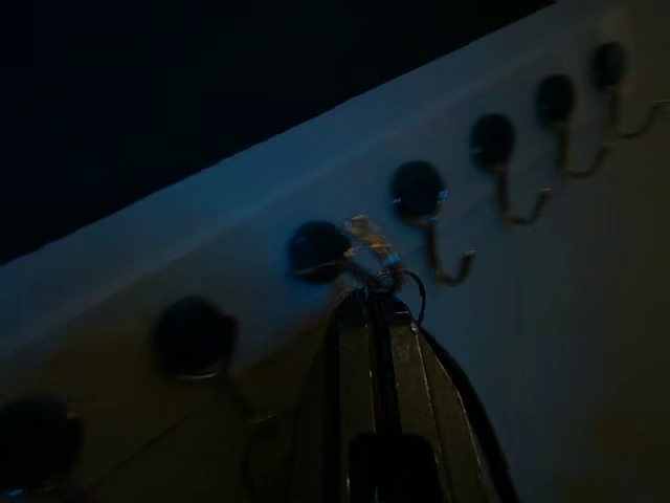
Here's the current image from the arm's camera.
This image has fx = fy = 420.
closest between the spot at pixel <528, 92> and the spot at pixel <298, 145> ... the spot at pixel <298, 145>
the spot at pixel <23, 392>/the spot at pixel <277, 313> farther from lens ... the spot at pixel <277, 313>
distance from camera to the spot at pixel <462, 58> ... 14.9 centimeters
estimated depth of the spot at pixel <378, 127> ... 13.3 centimeters
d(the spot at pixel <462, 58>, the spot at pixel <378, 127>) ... 4.7 centimeters
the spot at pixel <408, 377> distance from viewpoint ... 7.8 centimeters
